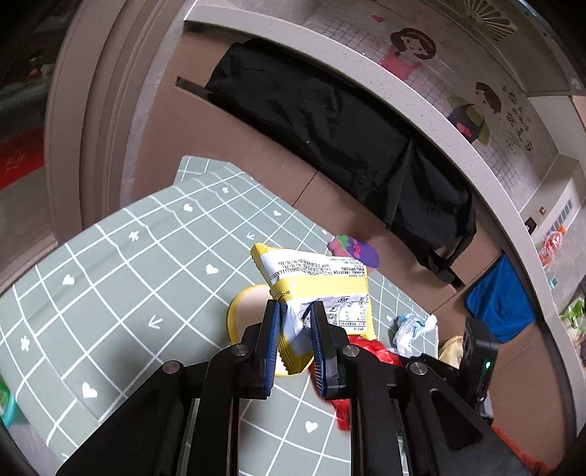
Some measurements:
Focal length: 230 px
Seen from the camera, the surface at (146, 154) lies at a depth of 53 centimeters.
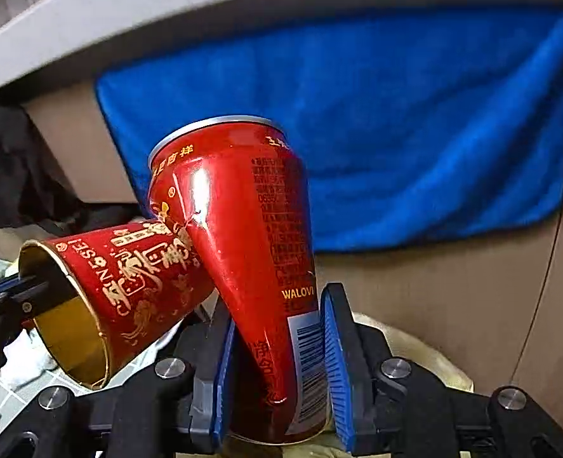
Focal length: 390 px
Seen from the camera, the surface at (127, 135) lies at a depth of 30 centimeters.
